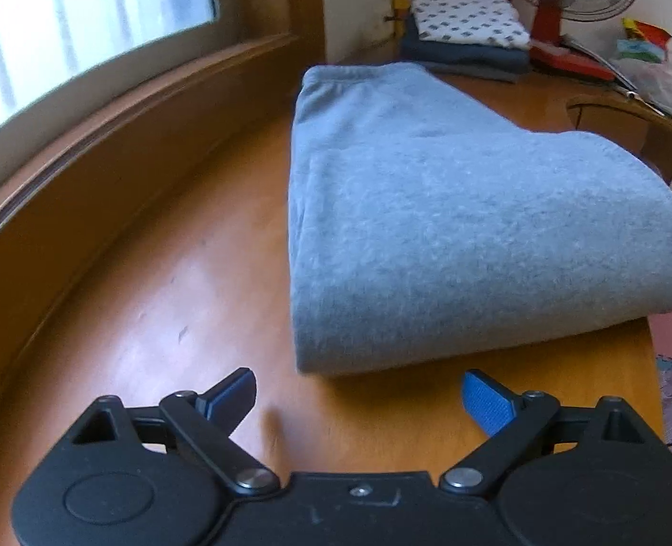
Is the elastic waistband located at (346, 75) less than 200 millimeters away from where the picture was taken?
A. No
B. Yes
A.
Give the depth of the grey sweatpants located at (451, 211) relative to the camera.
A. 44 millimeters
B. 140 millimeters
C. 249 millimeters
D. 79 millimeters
B.
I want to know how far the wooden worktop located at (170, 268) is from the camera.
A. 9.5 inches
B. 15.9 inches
A.
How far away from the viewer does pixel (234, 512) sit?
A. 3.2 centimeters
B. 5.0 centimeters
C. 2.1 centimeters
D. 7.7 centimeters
B.
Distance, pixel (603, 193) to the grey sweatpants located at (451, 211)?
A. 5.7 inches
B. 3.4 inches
B.
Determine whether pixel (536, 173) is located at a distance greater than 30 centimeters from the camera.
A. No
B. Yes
A.
